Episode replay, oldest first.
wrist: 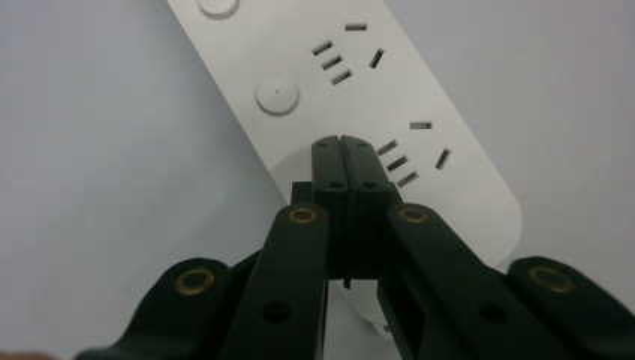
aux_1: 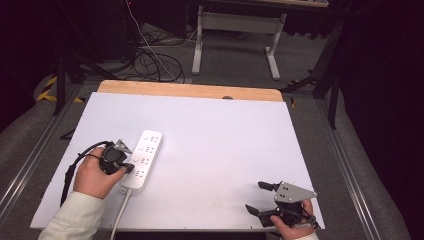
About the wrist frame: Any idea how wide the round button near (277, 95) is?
approximately 14 millimeters
